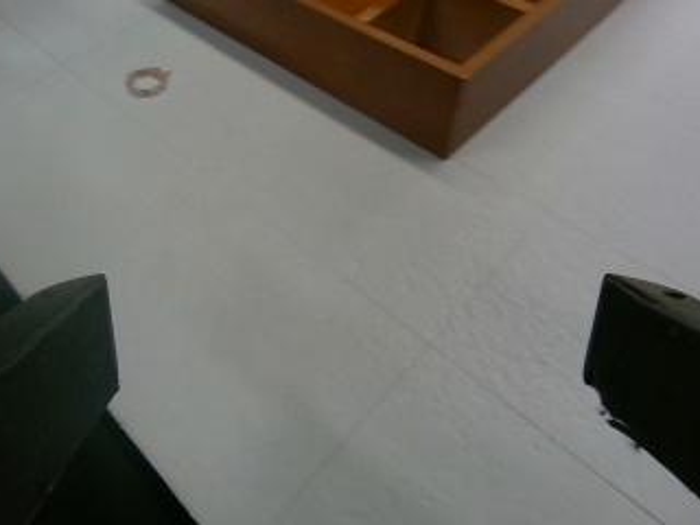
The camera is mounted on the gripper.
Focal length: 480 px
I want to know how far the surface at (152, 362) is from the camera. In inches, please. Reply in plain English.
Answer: The estimated depth of the surface at (152, 362) from the camera is 7.7 inches.
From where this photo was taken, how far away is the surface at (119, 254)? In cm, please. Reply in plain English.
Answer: Along the camera's viewing axis, the surface at (119, 254) is 22.5 centimetres out.
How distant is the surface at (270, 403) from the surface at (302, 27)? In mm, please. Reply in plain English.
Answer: The Euclidean distance from the surface at (302, 27) to the surface at (270, 403) measures 199 millimetres.
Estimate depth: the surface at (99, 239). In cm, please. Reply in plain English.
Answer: The surface at (99, 239) appears at a camera distance of 23.0 centimetres.
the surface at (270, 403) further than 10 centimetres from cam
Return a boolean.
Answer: True
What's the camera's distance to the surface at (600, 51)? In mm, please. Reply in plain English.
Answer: The surface at (600, 51) appears at a camera distance of 300 millimetres.
